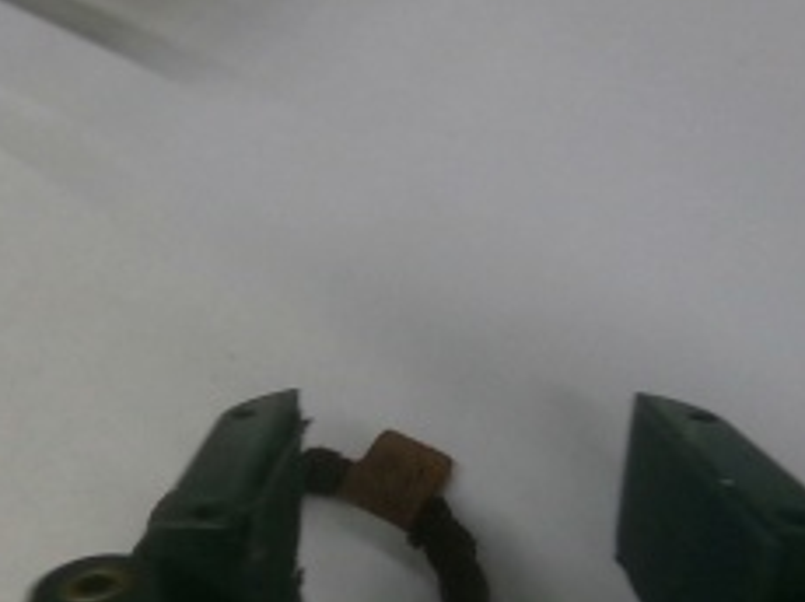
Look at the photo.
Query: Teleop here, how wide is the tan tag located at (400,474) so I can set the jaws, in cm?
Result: 1.4 centimetres
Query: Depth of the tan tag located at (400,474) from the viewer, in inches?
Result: 5.3 inches
